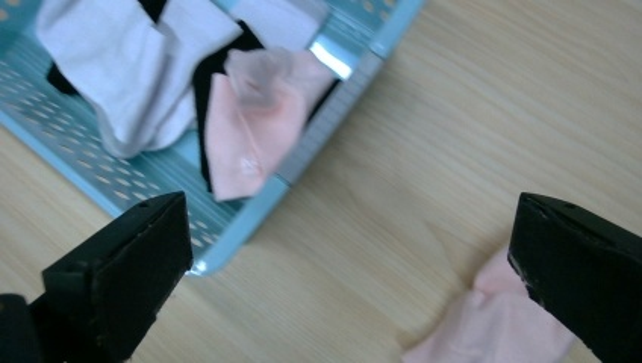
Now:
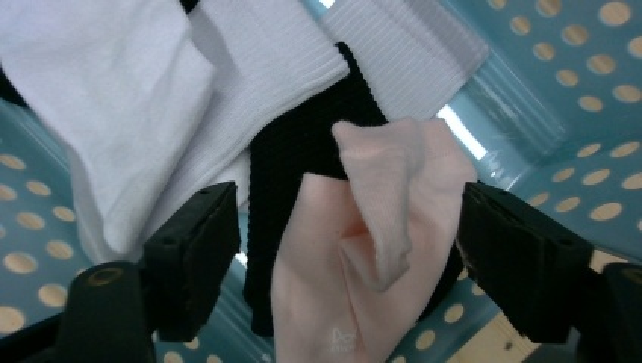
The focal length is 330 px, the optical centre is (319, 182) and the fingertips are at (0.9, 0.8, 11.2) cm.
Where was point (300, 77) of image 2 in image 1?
[212, 36]
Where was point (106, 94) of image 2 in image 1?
[113, 70]
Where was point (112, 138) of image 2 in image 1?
[117, 90]
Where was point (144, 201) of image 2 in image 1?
[135, 113]
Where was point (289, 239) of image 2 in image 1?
[210, 112]
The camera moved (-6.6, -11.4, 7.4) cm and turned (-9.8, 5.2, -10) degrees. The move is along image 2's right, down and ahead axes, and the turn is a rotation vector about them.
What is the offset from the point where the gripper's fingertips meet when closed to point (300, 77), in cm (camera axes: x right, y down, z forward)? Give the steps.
Same point in image 1: (212, 36)
Lens distortion: small
Corrected for the turn = (212, 36) rotated by (9.8, -5.2, 10) degrees = (201, -66)
Parallax in y = -66 − 77 = -143 px
Pixels from centre = -66 − 182 = -248 px
Depth = (focal length × move down − pixels from centre × move ahead) ÷ parallax = (330 × (-11.4) − (-248) × 7.4) ÷ (-143) = (-3762 − (-1835.2)) ÷ (-143) = -1926.8 ÷ (-143) = 13.5 cm
Right of the camera = (x − centre x) × depth ÷ focal length = (300 − 319) × 13.5 ÷ 330 = -0.8 cm
Down from the camera = (y − centre y) × depth ÷ focal length = (77 − 182) × 13.5 ÷ 330 = -4.3 cm
From the fingertips = (right, down, depth) − fingertips = (-0.8, -4.3, 13.5) − (0.9, 0.8, 11.2) = (-1.7, -5.1, 2.3) cm
Would the fingertips close on that exact spot? no
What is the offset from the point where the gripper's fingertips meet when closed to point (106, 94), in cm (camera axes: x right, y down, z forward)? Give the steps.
Same point in image 1: (113, 70)
Lens distortion: small
Corrected for the turn = (113, 70) rotated by (9.8, -5.2, 10) degrees = (79, -51)
Parallax in y = -51 − 94 = -145 px
Pixels from centre = -51 − 182 = -233 px
Depth = (focal length × move down − pixels from centre × move ahead) ÷ parallax = (330 × (-11.4) − (-233) × 7.4) ÷ (-145) = (-3762 − (-1724.2)) ÷ (-145) = -2037.8 ÷ (-145) = 14.1 cm
Right of the camera = (x − centre x) × depth ÷ focal length = (106 − 319) × 14.1 ÷ 330 = -9.1 cm
Down from the camera = (y − centre y) × depth ÷ focal length = (94 − 182) × 14.1 ÷ 330 = -3.8 cm
From the fingertips = (right, down, depth) − fingertips = (-9.1, -3.8, 14.1) − (0.9, 0.8, 11.2) = (-10.0, -4.6, 2.9) cm
Would the fingertips close on that exact spot? no
